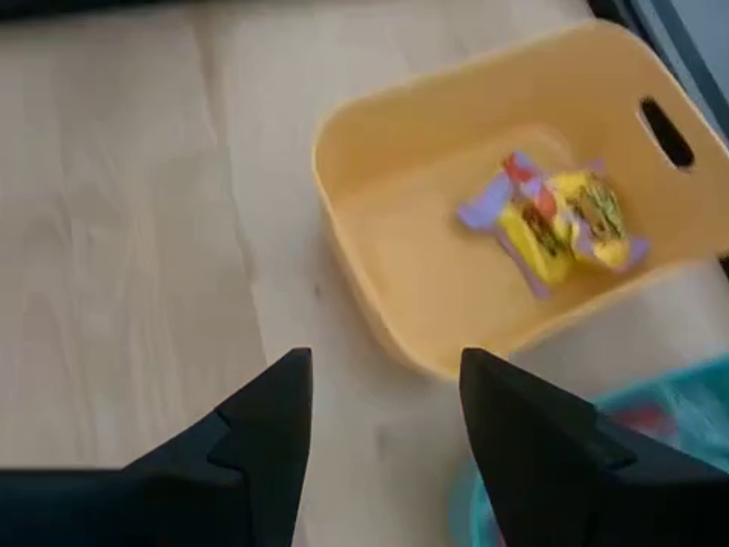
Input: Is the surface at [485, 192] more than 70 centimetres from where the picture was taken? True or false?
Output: false
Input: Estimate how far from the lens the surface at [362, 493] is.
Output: 25.8 centimetres
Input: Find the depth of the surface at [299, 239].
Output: 29.7 centimetres
